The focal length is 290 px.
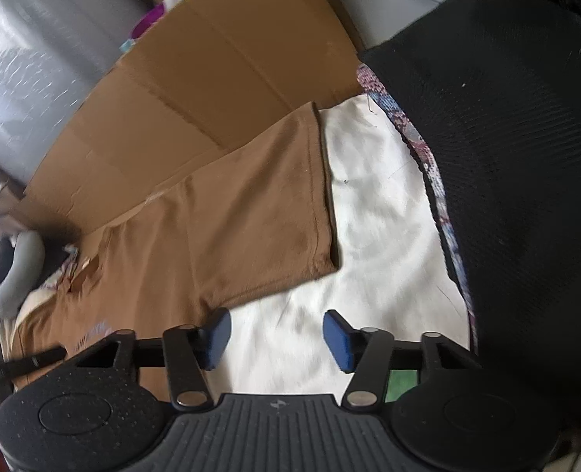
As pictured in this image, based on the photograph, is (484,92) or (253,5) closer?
(484,92)

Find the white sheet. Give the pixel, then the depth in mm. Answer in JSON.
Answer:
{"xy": [380, 215], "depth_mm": 219}

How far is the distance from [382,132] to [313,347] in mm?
200

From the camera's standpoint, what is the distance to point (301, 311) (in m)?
0.212

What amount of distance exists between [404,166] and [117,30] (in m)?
0.594

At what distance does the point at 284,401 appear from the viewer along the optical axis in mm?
55

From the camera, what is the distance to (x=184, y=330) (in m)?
0.088

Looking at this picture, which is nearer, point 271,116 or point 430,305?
point 430,305

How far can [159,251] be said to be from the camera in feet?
1.098

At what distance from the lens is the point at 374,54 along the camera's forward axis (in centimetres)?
14.4

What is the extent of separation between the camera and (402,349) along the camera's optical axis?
8.2 cm

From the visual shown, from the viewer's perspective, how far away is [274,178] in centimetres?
29.6

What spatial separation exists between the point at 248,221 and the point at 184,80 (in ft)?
0.634

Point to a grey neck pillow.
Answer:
(10, 276)

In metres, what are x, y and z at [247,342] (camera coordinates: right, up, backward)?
(-0.034, -0.085, -0.218)

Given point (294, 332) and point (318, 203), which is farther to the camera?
point (318, 203)

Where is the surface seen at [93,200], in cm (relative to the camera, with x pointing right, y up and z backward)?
(-43.8, 8.3, -53.1)

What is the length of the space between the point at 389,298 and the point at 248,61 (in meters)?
0.280

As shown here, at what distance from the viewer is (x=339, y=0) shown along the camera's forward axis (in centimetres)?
22.2
